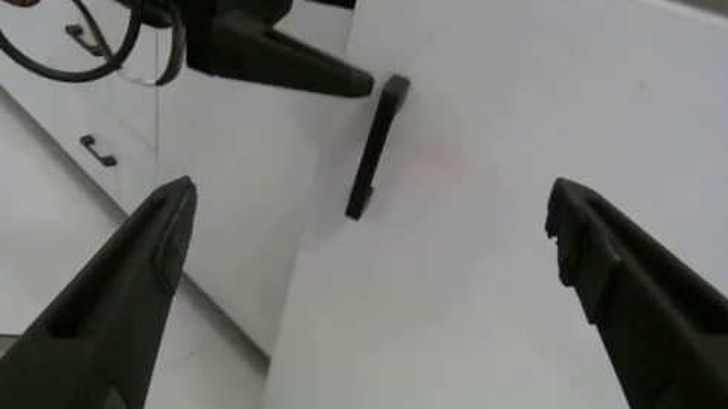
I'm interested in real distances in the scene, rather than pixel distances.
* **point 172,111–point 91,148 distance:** 32.7 centimetres
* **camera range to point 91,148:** 91.1 centimetres
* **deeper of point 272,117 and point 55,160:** point 55,160
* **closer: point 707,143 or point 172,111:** point 707,143
